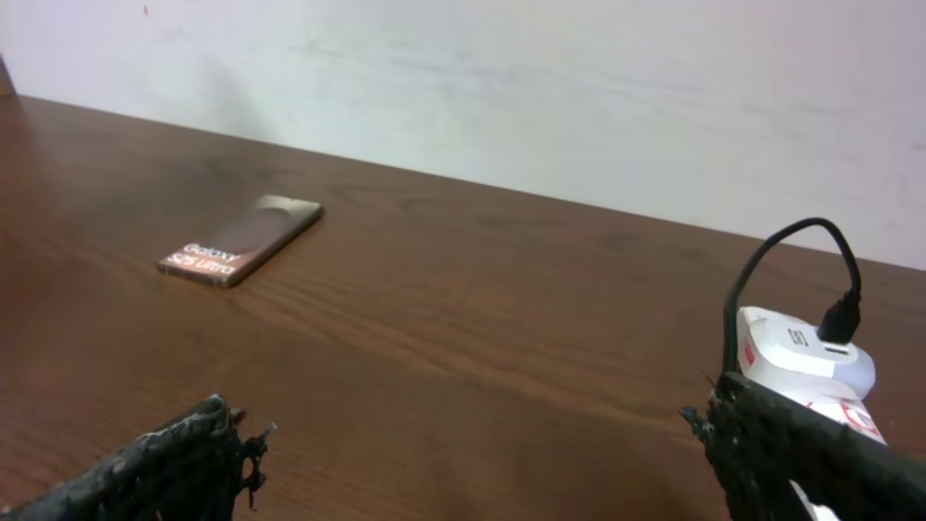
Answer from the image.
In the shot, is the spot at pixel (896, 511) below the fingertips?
Yes
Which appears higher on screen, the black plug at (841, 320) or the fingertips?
The black plug at (841, 320)
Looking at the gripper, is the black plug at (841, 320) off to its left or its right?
Right
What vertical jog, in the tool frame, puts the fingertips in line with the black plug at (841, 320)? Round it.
Down 3 inches
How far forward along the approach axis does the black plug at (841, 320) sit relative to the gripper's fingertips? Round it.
Around 7 inches
